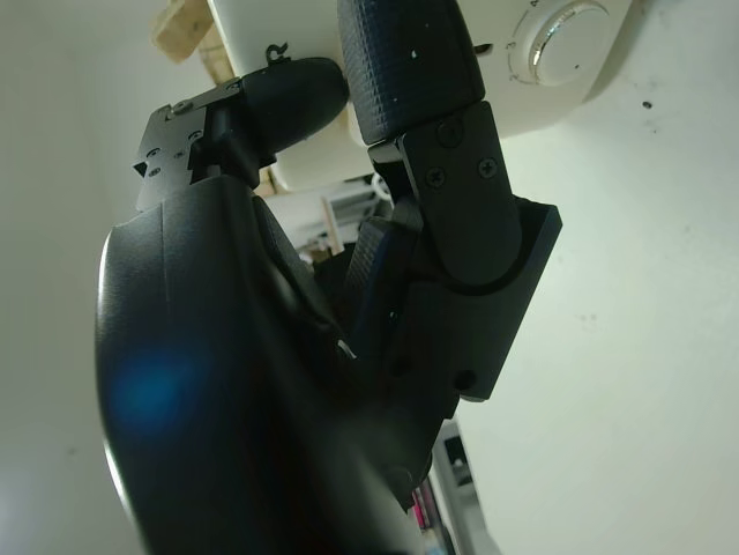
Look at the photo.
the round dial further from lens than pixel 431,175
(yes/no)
Yes.
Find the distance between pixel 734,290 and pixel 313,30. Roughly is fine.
19 centimeters.
